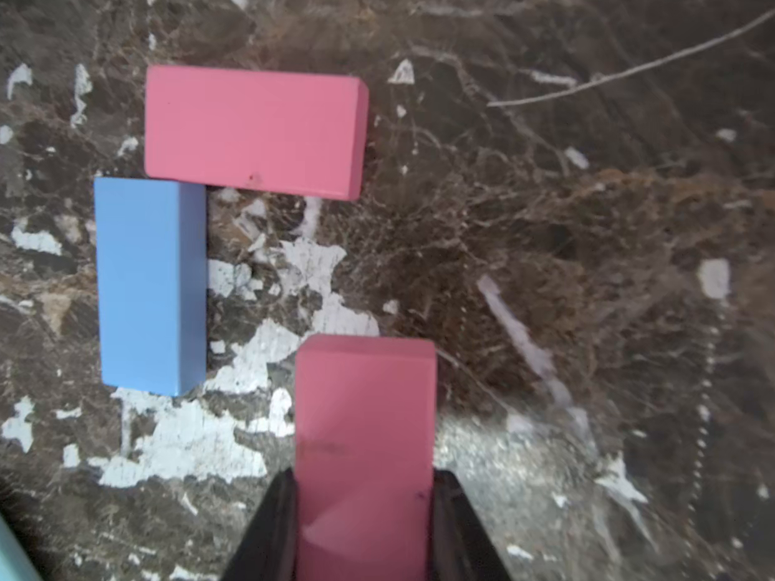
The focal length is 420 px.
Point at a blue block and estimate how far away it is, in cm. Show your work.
Pixel: (150, 216)
Edge pixels: (150, 179), (152, 392)
Span in pixels = √((152 - 150)² + (392 - 179)²) = 213 px
Physical span ≈ 5.9 cm
Depth = focal length × physical span / span in pixels = 420 × 5.9 / 213 = 11.6 cm
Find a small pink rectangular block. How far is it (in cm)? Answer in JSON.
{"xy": [246, 129], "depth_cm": 11.1}
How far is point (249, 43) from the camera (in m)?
0.12
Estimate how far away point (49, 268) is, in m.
0.15
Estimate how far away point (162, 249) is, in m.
0.12
